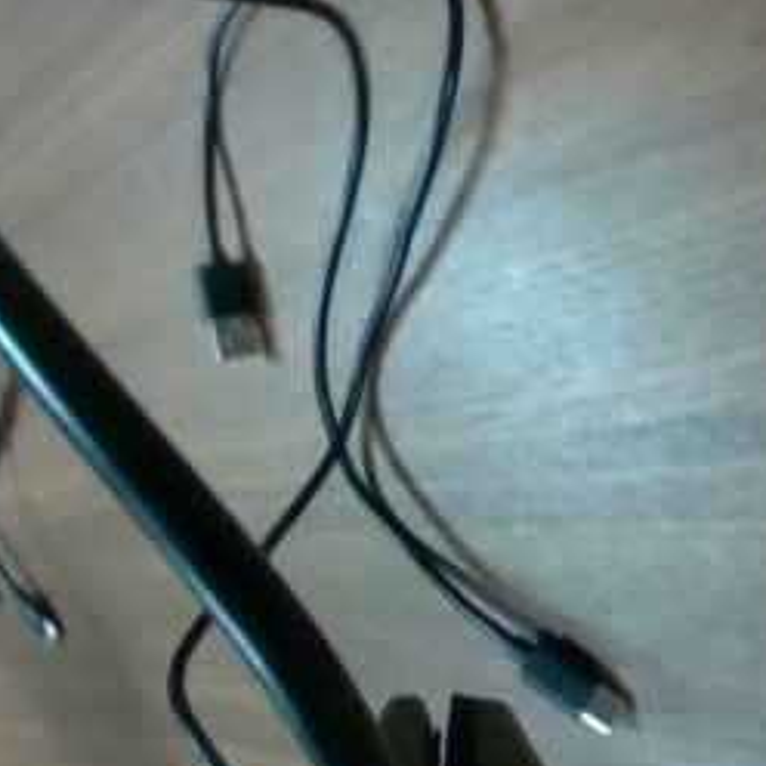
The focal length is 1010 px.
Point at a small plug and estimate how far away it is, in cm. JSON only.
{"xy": [227, 276], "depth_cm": 28.7}
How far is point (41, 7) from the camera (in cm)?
36.4
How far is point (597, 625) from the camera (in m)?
0.210
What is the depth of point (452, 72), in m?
0.227
